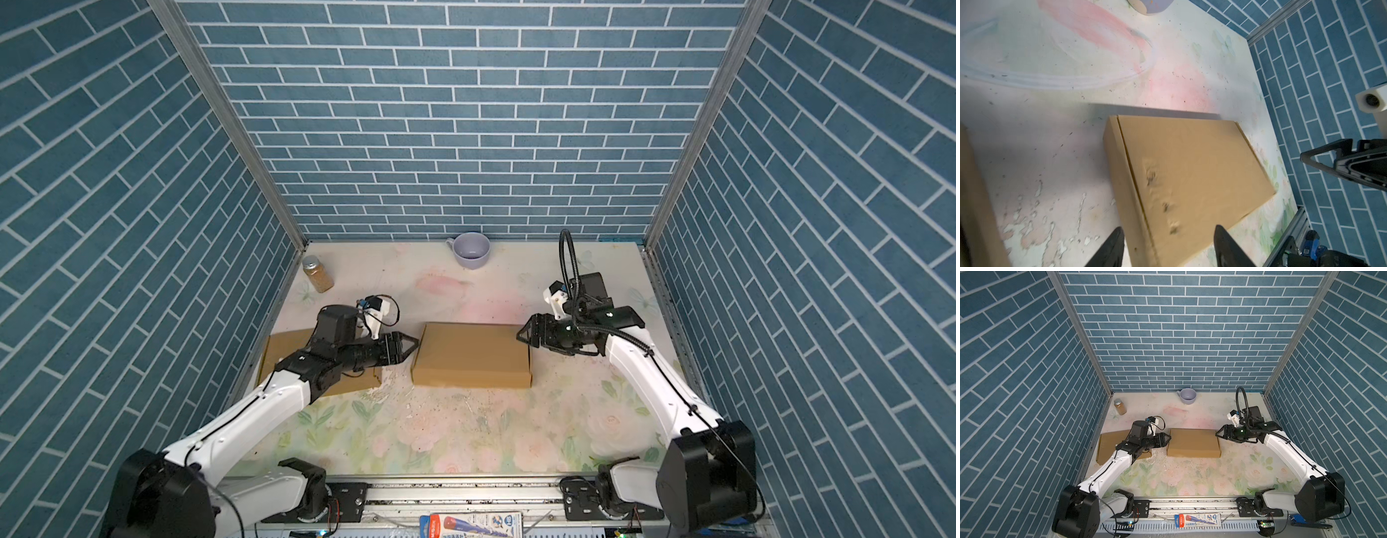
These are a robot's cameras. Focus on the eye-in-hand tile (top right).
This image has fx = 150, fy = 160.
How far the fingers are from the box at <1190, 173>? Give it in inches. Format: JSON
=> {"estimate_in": 4.4}
